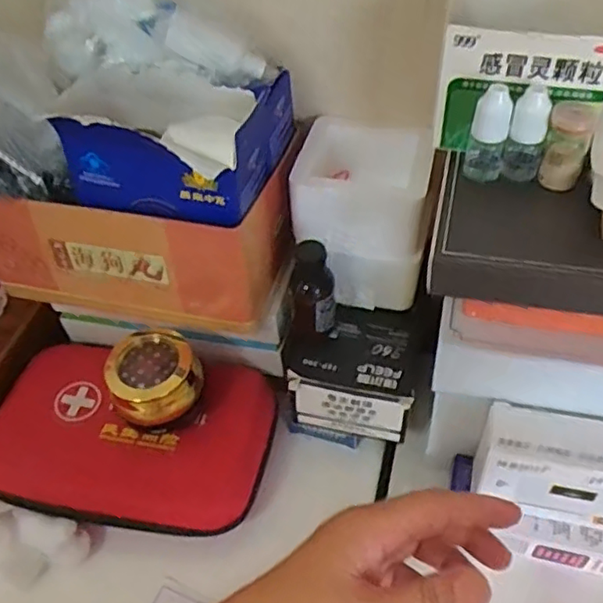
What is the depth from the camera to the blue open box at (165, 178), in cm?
39.7
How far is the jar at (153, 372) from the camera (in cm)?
43.9
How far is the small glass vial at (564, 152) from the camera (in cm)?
33.0
